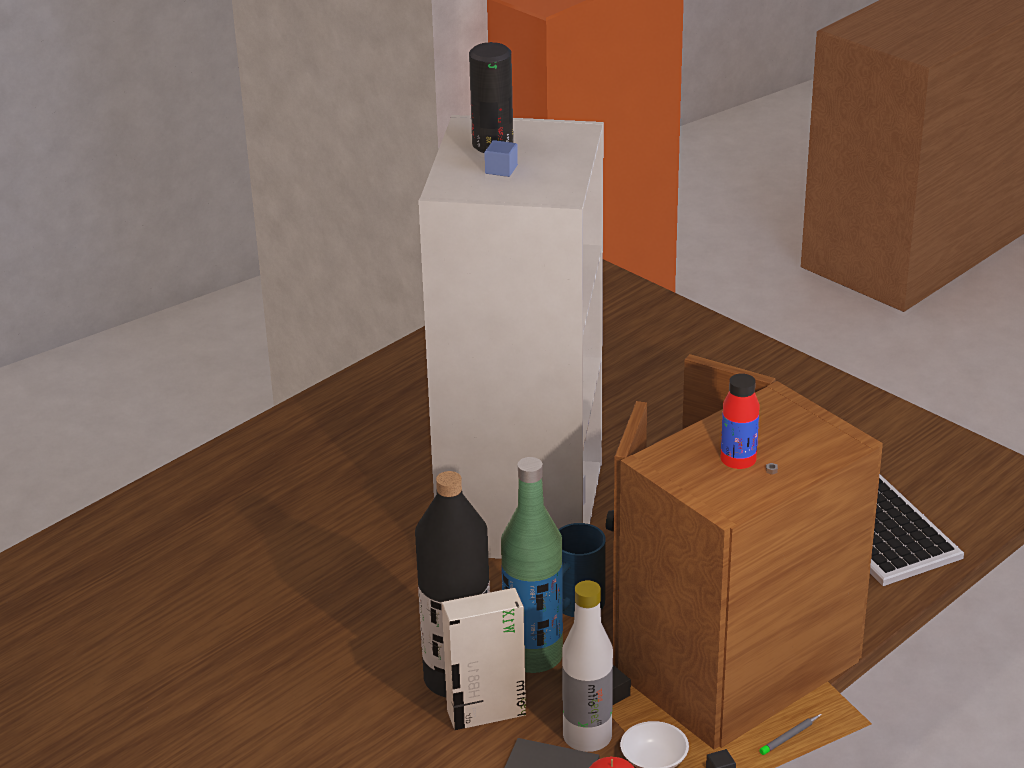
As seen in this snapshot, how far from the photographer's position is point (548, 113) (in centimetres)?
364.0

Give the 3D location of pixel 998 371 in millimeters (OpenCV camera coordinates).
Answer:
(1141, -29, 4762)

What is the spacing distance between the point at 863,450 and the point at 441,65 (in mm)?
1472

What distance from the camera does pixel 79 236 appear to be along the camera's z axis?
4.83 m

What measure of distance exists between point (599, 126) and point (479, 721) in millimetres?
780

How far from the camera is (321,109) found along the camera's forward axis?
12.788ft

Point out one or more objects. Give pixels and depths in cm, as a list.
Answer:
- pen (787, 735): 247.1 cm
- bottle (587, 675): 239.8 cm

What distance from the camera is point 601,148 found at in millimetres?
2669

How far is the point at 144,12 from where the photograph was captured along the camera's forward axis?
4.66 m

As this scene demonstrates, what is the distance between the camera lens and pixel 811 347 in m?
4.86

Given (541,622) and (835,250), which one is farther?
(835,250)

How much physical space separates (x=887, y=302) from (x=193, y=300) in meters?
1.73

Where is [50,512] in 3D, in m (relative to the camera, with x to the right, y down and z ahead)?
(-0.996, 0.277, 4.381)

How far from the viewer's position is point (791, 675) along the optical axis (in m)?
2.50

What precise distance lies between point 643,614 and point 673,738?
15.4 cm

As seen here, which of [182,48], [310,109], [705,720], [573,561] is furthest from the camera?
[182,48]

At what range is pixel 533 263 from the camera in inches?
98.89

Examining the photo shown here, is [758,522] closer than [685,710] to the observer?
Yes
